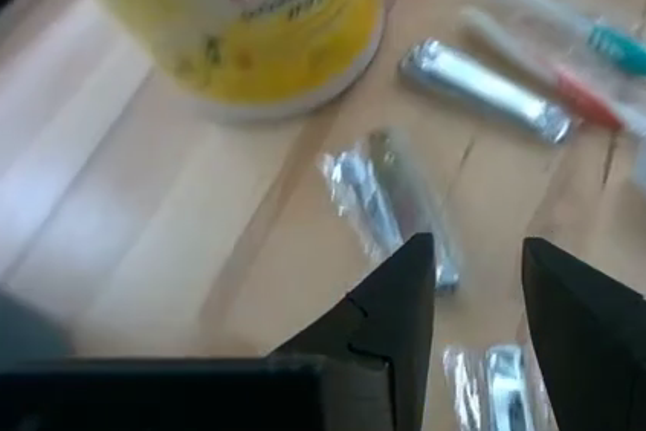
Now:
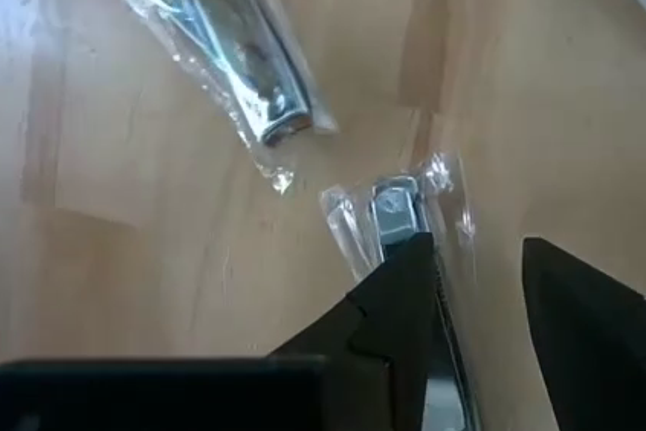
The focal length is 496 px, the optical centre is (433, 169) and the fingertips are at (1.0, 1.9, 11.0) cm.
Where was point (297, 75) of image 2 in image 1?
[449, 257]
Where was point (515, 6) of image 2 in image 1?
[595, 245]
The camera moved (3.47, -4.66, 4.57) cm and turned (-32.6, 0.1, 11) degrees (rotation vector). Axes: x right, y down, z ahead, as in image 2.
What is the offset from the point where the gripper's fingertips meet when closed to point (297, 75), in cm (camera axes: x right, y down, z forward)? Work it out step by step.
Match in image 1: (449, 257)
Lens distortion: small
Corrected for the turn = (449, 257) rotated by (32.6, -0.1, -11) degrees = (438, -40)
Parallax in x = 438 - 297 = 141 px
Pixels from centre = 438 - 433 = 5 px
Depth = (focal length · move right - pixels from centre · move ahead) / parallax = (496 · 3.47 - 5 · 4.57) / 141 = (1721.12 - 22.85) / 141 = 1698.27 / 141 = 12.0 cm
Right of the camera = (x - centre x) · depth / focal length = (297 - 433) · 12.0 / 496 = -3.3 cm
Down from the camera = (y - centre y) · depth / focal length = (75 - 169) · 12.0 / 496 = -2.3 cm
From the fingertips = (right, down, depth) - fingertips = (-3.3, -2.3, 12.0) - (1.0, 1.9, 11.0) = (-4.3, -4.2, 1.0) cm
If I closed now, would that point be between the fingertips? no
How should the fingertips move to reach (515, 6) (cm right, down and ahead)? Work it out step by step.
Match in image 1: (595, 245)
Lens distortion: small
Corrected for the turn = (595, 245) rotated by (32.6, -0.1, -11) degrees = (593, -87)
Parallax in y = -87 - 6 = -93 px
Pixels from centre = -87 - 169 = -256 px
Depth = (focal length · move down - pixels from centre · move ahead) / parallax = (496 · (-4.66) - (-256) · 4.57) / (-93) = (-2311.36 - (-1169.92)) / (-93) = -1141.44 / (-93) = 12.3 cm
Right of the camera = (x - centre x) · depth / focal length = (515 - 433) · 12.3 / 496 = 2.0 cm
Down from the camera = (y - centre y) · depth / focal length = (6 - 169) · 12.3 / 496 = -4.0 cm
From the fingertips = (right, down, depth) - fingertips = (2.0, -4.0, 12.3) - (1.0, 1.9, 11.0) = (1.0, -5.9, 1.3) cm
If I closed now, would that point be between the fingertips? no
